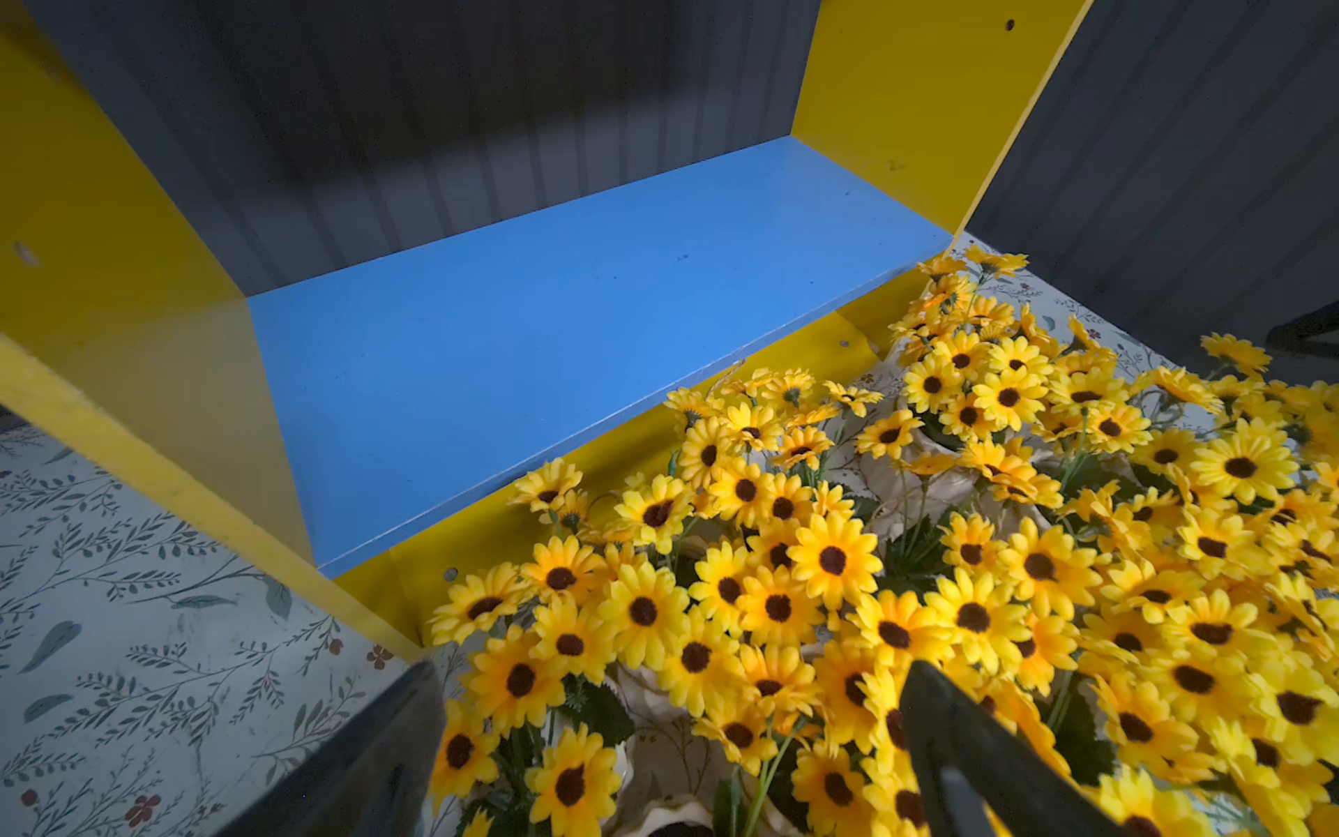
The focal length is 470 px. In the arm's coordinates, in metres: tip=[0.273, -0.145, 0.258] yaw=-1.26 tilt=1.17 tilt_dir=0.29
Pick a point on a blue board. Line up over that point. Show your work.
Blue board: at (457, 358)
Spot straight below the gripper: (646, 784)
Offset right in the picture ≈ -0.121 m
Offset up in the picture ≈ 0.183 m
Picture right, in the arm's axes = (cos(yaw), sin(yaw)) = (cos(-1.26), sin(-1.26)) = (0.306, -0.952)
Picture up, in the arm's axes = (-sin(yaw), cos(yaw)) = (0.952, 0.306)
Move = offset right × picture right + offset up × picture up = -0.121 × (0.306, -0.952) + 0.183 × (0.952, 0.306) = (0.137, 0.171) m
Goal = tip + move = (0.273, -0.145) + (0.137, 0.171) = (0.410, 0.026) m
Distance to move = √(0.137² + 0.171²) = 0.219 m
Lined up already (within 0.02 m)? 0.219 ≥ 0.02, so no
